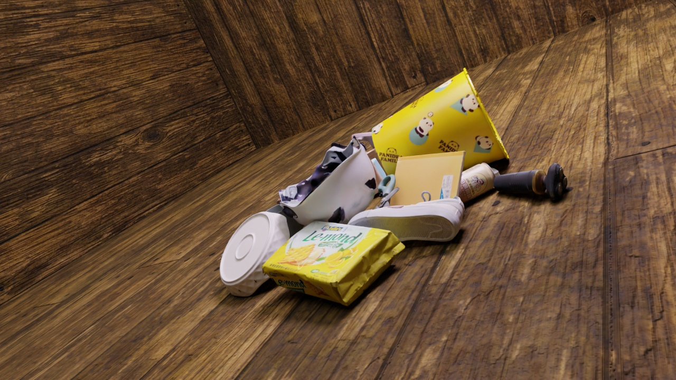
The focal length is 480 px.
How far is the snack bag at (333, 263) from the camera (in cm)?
88.0
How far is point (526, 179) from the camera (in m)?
0.854
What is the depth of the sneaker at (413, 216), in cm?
91.5
